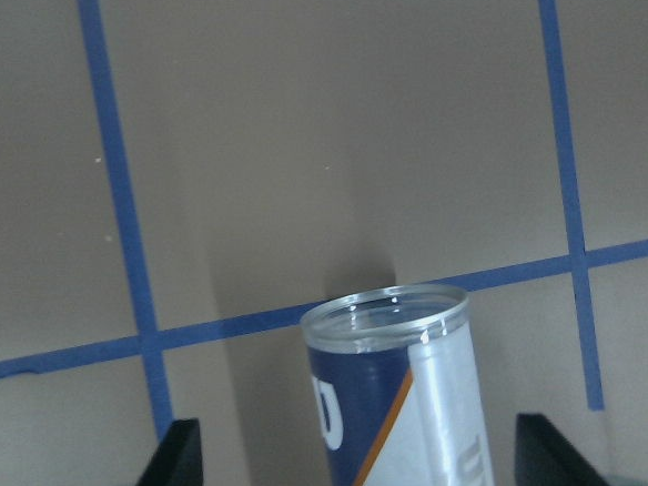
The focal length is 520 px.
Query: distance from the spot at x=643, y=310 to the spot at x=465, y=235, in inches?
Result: 4.7 in
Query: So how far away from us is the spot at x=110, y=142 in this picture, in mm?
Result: 254 mm
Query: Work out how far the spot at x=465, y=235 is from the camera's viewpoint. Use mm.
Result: 285 mm
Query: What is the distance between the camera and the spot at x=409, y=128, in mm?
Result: 278 mm
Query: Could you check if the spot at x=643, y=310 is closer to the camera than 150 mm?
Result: no
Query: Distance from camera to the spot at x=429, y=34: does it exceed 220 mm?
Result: yes
